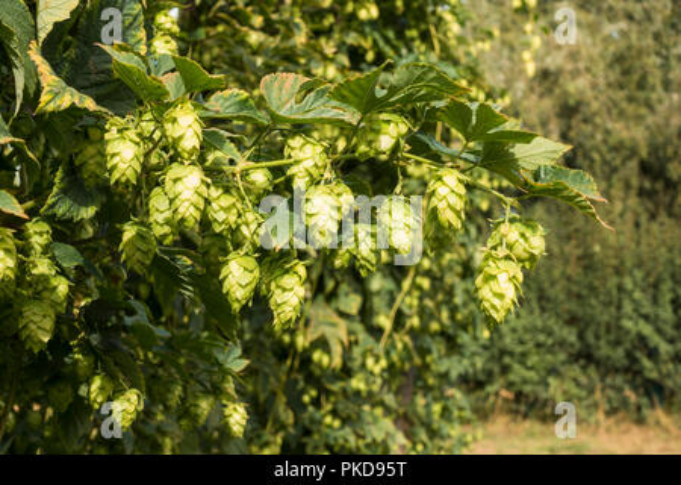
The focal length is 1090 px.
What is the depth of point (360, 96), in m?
0.569
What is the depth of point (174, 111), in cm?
56.6
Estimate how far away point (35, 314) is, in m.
0.636
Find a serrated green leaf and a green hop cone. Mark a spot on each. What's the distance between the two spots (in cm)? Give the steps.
Serrated green leaf: pixel (303, 100), depth ≈ 59.7 cm
Green hop cone: pixel (498, 284), depth ≈ 58.0 cm
Difference in the image plane ≈ 14.4 cm
Depth difference = 59.7 − 58.0 = 1.7 cm
Total distance = √(difference in the image plane² + depth difference²) = √(14.4² + 1.7²) = 14.5 cm
